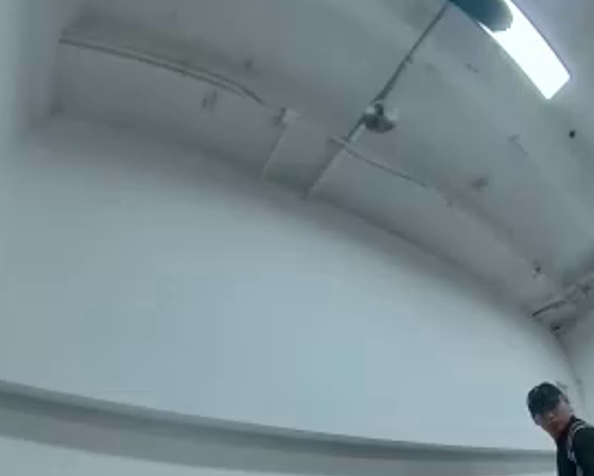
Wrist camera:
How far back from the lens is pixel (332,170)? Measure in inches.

Somewhere near 92.4 inches.

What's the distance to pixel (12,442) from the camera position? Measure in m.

Around 0.680 meters.

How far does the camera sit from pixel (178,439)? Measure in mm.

Around 1006 millimeters.

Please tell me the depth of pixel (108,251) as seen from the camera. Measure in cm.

Pixel (108,251) sits about 126.3 centimeters away.

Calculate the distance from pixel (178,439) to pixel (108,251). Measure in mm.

Roughly 838 millimeters in a straight line.

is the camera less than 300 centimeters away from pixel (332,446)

yes

